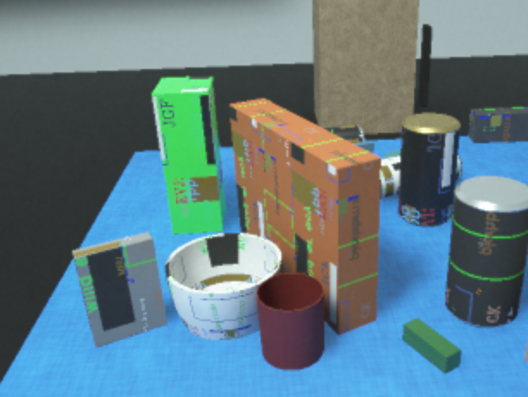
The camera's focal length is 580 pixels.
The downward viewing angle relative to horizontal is 25 deg.
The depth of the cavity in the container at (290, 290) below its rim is 2.2 inches.
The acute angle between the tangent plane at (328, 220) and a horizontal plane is 90 deg.
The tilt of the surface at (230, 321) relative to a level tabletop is 79 deg.
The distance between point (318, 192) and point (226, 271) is 6.2 inches.
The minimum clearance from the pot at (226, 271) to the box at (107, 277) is 0.2 inches.
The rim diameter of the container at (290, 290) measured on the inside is 2.1 inches.
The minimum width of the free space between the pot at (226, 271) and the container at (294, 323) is 0.2 inches.
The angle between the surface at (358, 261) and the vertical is 0 deg.
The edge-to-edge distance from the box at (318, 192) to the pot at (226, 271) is 0.6 inches.
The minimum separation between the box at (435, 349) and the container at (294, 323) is 2.7 inches.
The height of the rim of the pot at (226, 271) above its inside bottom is 2.0 inches.
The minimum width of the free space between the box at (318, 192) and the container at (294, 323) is 0.6 inches.
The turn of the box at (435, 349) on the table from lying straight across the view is 61 deg.
